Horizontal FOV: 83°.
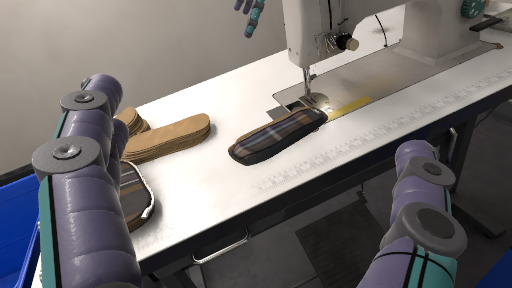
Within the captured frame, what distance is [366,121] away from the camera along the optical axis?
1.789ft

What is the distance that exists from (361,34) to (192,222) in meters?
0.721

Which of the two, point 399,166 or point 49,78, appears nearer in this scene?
point 399,166

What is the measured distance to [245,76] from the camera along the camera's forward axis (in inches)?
32.11

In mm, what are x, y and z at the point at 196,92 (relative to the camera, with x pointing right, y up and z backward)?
(-165, 143, -809)

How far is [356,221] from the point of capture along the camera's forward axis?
1.121 m

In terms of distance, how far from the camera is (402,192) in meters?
0.075

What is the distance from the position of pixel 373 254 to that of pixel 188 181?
0.822 metres

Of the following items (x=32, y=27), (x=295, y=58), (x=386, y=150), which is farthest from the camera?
(x=32, y=27)

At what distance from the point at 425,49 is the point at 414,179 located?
709 millimetres

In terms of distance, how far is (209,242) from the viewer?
45.8 centimetres

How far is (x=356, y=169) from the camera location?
49.7cm

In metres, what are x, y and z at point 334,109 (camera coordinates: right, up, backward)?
(0.161, 0.071, -0.598)

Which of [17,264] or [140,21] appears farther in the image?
[140,21]

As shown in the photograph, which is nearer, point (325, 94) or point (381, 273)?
point (381, 273)

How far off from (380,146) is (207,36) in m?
1.818

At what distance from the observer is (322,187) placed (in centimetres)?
48.9

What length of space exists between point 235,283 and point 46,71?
1707 millimetres

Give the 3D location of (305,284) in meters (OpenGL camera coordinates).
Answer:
(0.185, -0.526, -1.092)

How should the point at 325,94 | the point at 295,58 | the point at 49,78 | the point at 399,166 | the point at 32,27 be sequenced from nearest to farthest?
1. the point at 399,166
2. the point at 295,58
3. the point at 325,94
4. the point at 32,27
5. the point at 49,78

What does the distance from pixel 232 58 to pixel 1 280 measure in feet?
5.841

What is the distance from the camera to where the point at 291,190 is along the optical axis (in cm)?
46.4

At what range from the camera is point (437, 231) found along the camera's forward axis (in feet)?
0.197
